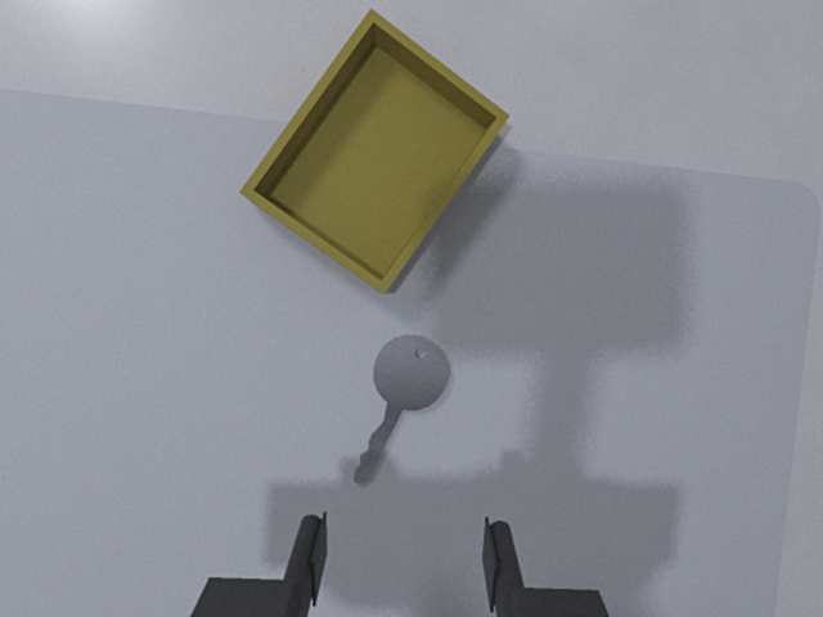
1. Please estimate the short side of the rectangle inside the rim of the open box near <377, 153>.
Approx. 45mm
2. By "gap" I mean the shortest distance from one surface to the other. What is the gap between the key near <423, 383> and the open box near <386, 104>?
Approx. 15mm
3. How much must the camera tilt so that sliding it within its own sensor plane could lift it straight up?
Approx. 83°
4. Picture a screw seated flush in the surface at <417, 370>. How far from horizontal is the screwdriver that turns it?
Approx. 90°
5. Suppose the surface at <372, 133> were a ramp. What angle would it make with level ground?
Approx. 0°
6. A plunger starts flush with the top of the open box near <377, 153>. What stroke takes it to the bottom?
Approx. 14mm
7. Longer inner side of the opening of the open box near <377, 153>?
Approx. 60mm
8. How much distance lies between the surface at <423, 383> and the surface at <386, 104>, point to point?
Approx. 90mm
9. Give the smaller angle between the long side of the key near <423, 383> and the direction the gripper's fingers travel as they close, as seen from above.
Approx. 74°
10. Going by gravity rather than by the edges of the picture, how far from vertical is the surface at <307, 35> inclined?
Approx. 90°
